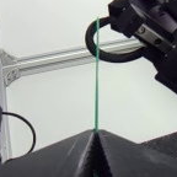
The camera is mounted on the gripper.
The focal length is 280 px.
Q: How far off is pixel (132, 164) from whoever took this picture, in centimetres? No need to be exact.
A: 7 centimetres
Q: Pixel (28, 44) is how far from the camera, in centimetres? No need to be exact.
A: 76 centimetres
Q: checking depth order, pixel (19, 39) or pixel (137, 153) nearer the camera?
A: pixel (137, 153)
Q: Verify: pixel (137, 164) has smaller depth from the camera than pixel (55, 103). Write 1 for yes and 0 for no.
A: 1
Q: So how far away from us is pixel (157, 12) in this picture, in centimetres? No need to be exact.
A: 28 centimetres
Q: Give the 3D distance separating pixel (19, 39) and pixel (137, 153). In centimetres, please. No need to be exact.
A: 71 centimetres
